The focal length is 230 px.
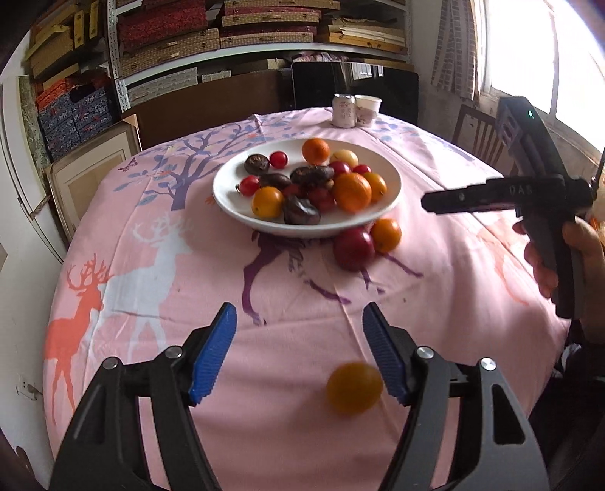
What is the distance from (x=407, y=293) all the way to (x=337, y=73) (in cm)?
134.5

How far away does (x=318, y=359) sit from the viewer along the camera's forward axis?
0.162 meters

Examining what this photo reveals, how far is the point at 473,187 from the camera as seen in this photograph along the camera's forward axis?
0.138 meters

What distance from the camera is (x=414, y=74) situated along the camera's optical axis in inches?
44.93

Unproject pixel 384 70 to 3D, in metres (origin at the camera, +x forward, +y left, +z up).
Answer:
(1.096, -0.549, 1.154)

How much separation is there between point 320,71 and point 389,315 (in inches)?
52.10

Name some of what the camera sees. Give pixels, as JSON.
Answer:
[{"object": "plate", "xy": [226, 196]}]

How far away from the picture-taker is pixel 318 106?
1133mm

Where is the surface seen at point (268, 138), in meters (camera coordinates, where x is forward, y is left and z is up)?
(0.504, 0.073, 0.262)

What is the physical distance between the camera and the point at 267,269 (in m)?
0.228

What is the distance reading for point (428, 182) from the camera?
0.344 metres

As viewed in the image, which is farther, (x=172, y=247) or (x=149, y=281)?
(x=172, y=247)

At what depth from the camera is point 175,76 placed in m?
0.840

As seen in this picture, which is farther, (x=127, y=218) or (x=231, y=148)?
(x=231, y=148)

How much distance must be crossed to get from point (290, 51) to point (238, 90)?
43.8 centimetres

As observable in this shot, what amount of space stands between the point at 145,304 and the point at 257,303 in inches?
4.73

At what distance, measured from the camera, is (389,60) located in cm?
116.3

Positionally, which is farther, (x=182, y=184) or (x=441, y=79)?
(x=441, y=79)
